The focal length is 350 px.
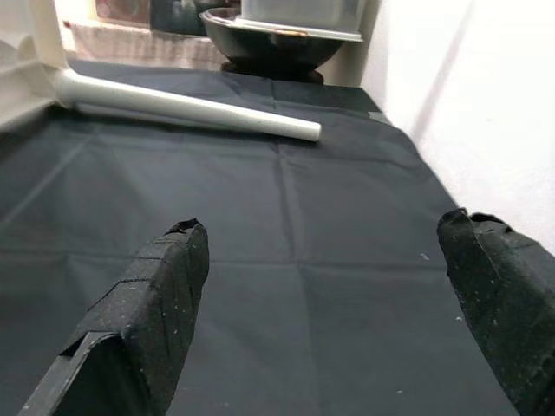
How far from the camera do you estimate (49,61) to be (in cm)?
44.2

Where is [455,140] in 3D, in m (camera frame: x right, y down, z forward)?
(0.239, -0.084, 0.465)

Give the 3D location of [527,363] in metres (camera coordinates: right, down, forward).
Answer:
(0.049, 0.031, 0.067)

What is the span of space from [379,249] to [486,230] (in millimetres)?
272

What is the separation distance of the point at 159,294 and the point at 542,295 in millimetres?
74

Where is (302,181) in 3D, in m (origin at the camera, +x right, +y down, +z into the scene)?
(0.032, -0.028, 0.446)

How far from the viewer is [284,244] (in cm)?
34.0

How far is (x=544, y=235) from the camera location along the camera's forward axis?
0.31 meters

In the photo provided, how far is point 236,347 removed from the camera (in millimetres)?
241

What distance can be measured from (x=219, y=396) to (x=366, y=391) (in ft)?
0.31

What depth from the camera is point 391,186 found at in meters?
0.46

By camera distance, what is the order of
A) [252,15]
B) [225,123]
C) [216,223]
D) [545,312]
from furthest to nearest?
[252,15] > [225,123] > [216,223] > [545,312]

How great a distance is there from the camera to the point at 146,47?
109.5cm

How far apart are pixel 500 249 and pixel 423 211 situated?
36.2 cm

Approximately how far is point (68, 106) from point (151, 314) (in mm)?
562

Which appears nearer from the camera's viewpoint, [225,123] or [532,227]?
[532,227]

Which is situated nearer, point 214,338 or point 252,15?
point 214,338

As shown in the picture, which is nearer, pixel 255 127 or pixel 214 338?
pixel 214 338

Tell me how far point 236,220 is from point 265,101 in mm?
397

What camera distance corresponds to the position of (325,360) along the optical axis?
24.2 centimetres

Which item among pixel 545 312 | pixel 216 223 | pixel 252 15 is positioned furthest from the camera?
pixel 252 15

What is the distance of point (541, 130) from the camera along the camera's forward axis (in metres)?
0.33

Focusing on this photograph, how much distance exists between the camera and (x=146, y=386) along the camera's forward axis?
66 mm
